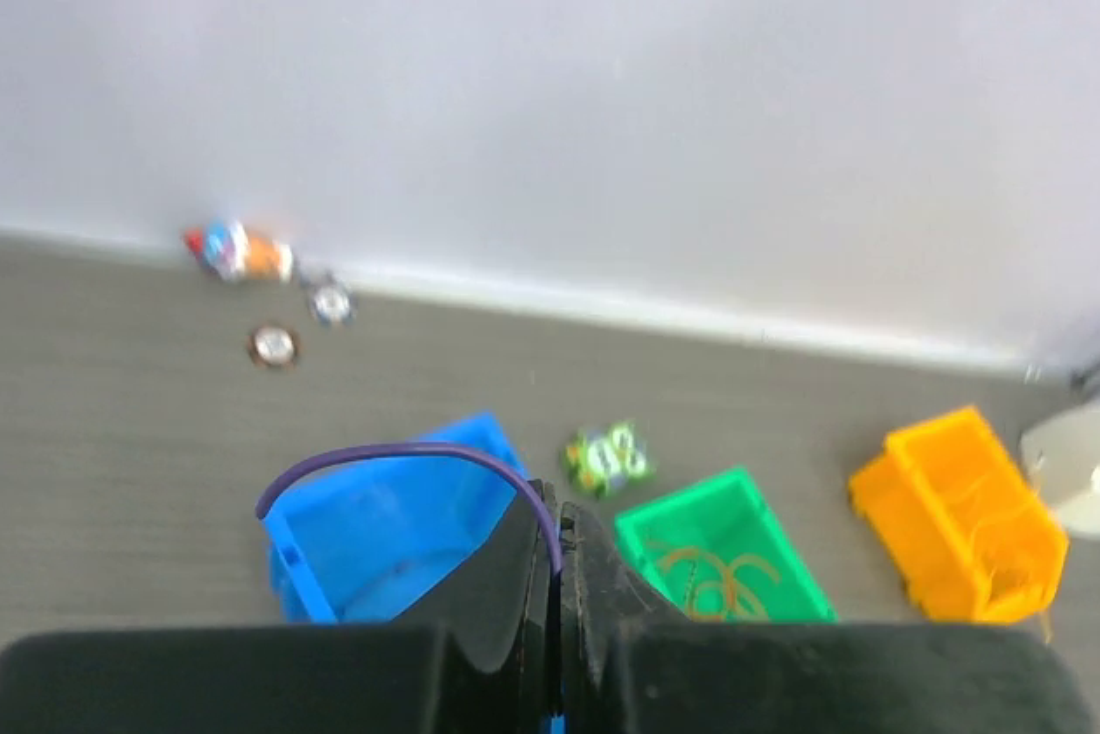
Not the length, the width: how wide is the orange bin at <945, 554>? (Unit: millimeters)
Close to 135 millimeters.

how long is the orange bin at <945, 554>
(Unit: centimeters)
19.1 centimeters or so.

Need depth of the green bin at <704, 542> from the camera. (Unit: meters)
It's 0.595 meters away.

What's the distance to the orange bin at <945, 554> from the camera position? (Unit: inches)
Its depth is about 24.0 inches.

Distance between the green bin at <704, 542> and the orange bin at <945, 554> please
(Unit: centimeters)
Close to 19.9 centimeters.

